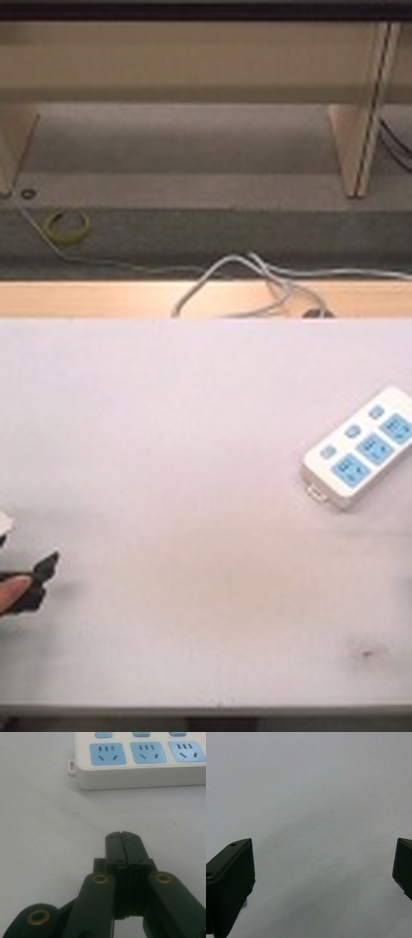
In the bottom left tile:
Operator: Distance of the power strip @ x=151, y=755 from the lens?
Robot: 0.194 meters
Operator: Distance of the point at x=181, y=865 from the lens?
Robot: 0.169 meters
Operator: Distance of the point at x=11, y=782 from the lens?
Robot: 0.207 meters
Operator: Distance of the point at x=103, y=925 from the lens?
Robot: 0.052 meters
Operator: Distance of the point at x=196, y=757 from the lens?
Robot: 0.196 meters
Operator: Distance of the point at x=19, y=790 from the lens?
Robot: 0.202 meters
